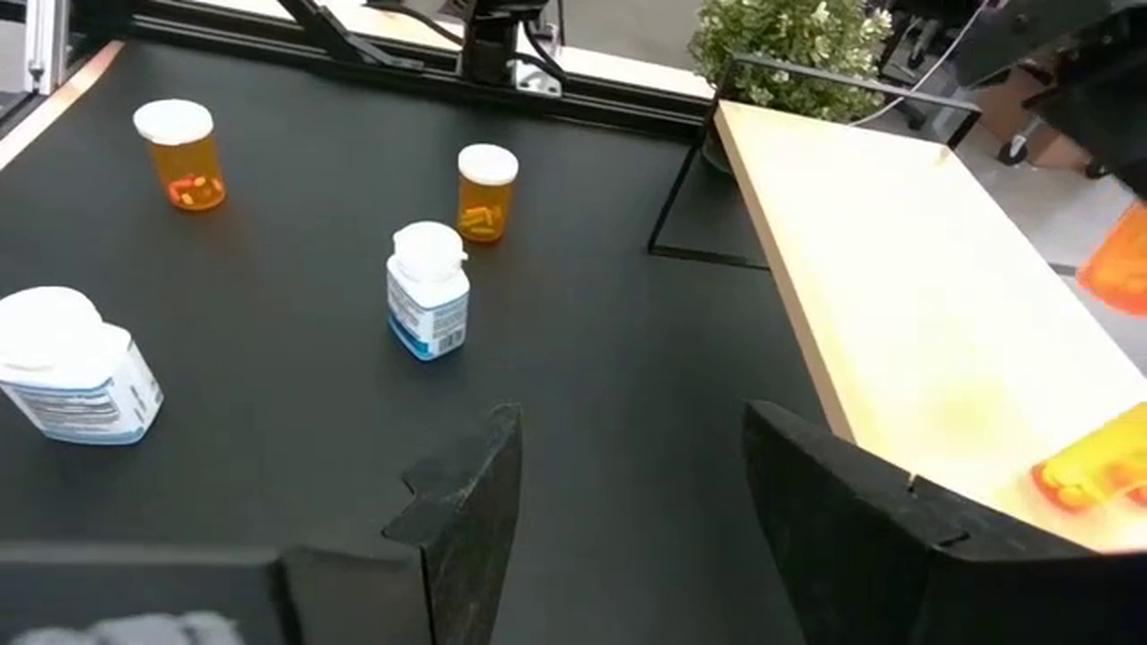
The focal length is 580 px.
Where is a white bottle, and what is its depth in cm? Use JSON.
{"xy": [427, 285], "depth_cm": 35.0}
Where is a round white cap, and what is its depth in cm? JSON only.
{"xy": [427, 242], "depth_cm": 34.9}
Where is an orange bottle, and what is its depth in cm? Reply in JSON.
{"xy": [1097, 472], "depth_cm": 22.7}
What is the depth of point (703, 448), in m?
0.394
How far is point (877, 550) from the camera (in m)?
0.066
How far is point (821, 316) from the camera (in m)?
0.279
